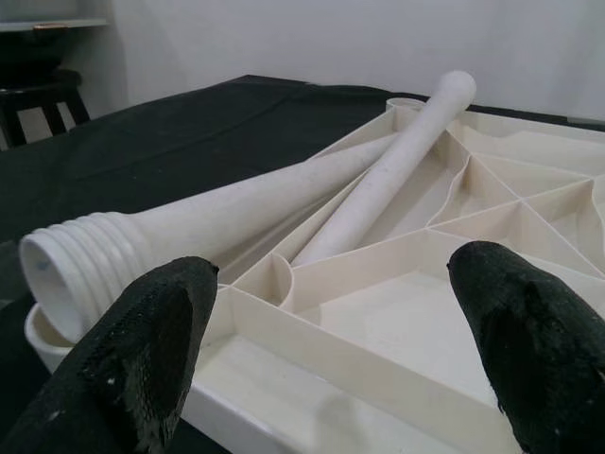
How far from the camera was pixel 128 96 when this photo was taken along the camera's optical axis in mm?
952

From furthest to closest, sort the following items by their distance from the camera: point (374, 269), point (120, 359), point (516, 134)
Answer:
point (516, 134)
point (374, 269)
point (120, 359)

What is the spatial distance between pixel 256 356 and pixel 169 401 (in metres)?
0.110

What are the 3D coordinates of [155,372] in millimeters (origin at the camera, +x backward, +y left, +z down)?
(-68, 26, 26)

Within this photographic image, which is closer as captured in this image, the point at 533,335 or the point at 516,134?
the point at 533,335

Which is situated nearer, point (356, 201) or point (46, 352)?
point (46, 352)

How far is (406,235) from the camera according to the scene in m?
0.235

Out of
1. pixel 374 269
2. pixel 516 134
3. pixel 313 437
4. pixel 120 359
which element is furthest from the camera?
pixel 516 134

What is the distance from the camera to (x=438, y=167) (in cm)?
38.4

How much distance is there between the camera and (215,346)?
18.2 centimetres

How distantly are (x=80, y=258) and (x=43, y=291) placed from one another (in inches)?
1.20

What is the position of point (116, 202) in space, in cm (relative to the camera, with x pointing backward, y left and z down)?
(-32.5, 15.9, -1.9)

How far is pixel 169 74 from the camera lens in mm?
866

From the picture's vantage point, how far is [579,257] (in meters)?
0.222

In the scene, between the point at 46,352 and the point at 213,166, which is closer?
the point at 46,352

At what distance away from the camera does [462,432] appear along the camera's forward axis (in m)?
0.144

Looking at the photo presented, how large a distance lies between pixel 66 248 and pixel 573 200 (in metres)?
0.341

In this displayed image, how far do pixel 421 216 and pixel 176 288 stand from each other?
25.4 centimetres

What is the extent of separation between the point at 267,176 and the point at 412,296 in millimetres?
121

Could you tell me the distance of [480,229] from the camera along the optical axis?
26.0cm

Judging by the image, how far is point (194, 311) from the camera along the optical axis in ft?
0.276

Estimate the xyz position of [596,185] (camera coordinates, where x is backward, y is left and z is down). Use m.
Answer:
(-0.301, -0.232, -0.031)

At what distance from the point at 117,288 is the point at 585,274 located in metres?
0.239
